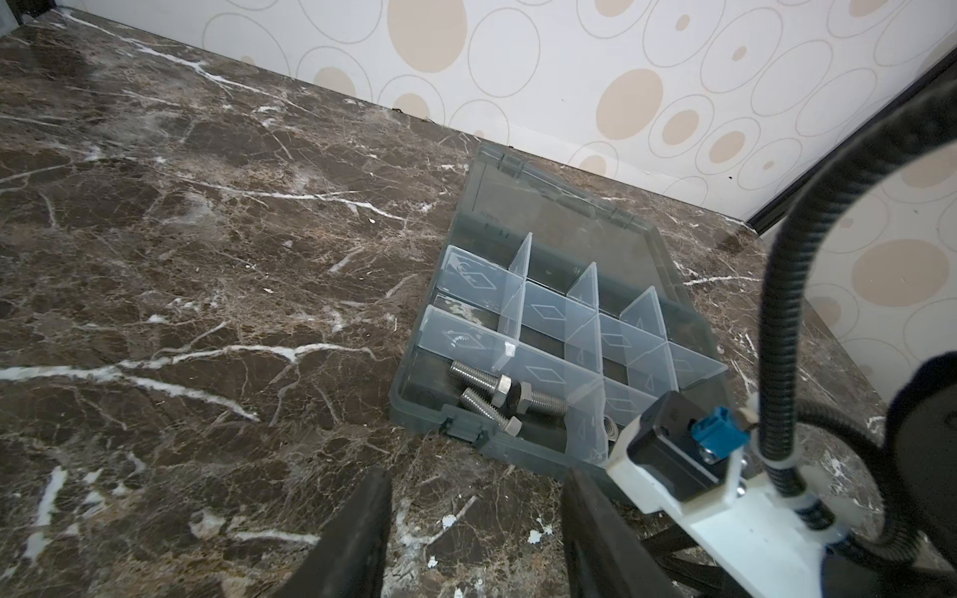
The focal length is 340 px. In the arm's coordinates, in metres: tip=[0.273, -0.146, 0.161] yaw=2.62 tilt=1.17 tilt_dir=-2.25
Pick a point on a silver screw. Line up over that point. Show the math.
Silver screw: pixel (496, 384)
Spot straight below the gripper: (385, 546)
Offset right in the image ≈ 0.069 m
Offset up in the image ≈ 0.099 m
Image right, in the arm's axes = (cos(yaw), sin(yaw)) = (cos(2.62), sin(2.62)) = (-0.867, 0.498)
Image up, in the arm's axes = (-sin(yaw), cos(yaw)) = (-0.498, -0.867)
Move = offset right × image right + offset up × image up = 0.069 × (-0.867, 0.498) + 0.099 × (-0.498, -0.867) = (-0.109, -0.051) m
New position = tip + move = (0.273, -0.146) + (-0.109, -0.051) = (0.164, -0.197) m
Distance to move = √((-0.109)² + (-0.051)²) = 0.120 m
Already lined up (within 0.02 m)? 0.120 ≥ 0.02, so no
